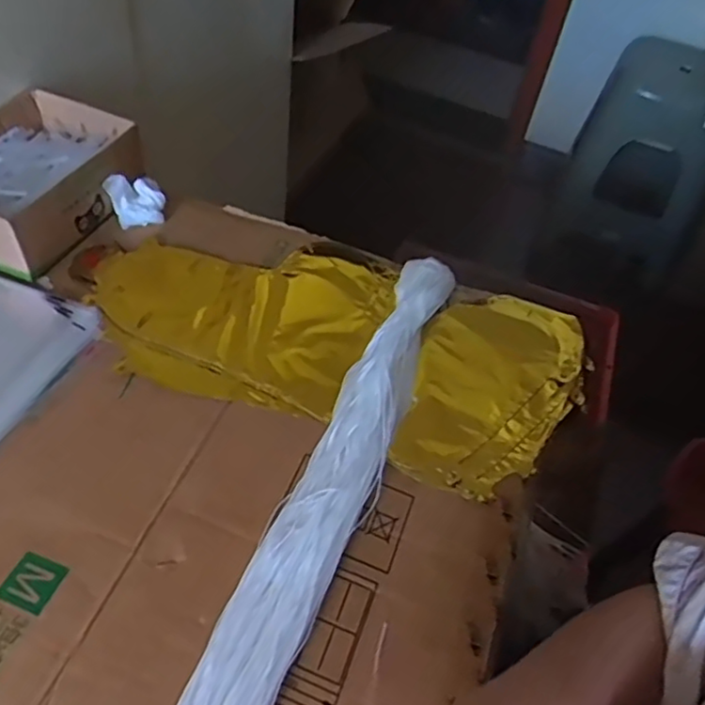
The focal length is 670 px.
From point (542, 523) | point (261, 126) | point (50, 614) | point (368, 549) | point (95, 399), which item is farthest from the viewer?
point (261, 126)

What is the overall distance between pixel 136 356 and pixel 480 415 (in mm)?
301

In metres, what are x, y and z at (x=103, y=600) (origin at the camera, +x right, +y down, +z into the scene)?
(-0.161, 0.161, 0.434)

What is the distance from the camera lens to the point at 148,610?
0.436 m

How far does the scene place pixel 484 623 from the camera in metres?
0.466

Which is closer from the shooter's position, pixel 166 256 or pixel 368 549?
pixel 368 549

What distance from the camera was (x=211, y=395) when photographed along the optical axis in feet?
1.807

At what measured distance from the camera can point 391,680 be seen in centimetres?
43.2

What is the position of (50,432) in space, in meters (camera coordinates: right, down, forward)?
(-0.232, 0.062, 0.514)

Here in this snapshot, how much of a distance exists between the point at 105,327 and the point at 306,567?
0.278m

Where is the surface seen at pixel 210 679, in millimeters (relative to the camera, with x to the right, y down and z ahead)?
(-85, 195, 399)

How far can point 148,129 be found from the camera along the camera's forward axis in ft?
3.033

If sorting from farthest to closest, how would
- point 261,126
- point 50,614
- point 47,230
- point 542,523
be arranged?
1. point 261,126
2. point 542,523
3. point 47,230
4. point 50,614

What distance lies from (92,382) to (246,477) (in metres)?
0.152

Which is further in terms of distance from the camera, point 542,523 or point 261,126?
point 261,126

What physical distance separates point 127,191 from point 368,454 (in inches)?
14.68

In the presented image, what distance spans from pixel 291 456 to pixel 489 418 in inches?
7.08

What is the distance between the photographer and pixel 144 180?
2.233 ft

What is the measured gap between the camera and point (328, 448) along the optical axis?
0.511 m

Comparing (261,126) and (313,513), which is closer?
(313,513)

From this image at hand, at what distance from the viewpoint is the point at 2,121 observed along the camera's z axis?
0.689 m

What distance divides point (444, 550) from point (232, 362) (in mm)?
231

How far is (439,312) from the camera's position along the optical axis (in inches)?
26.01
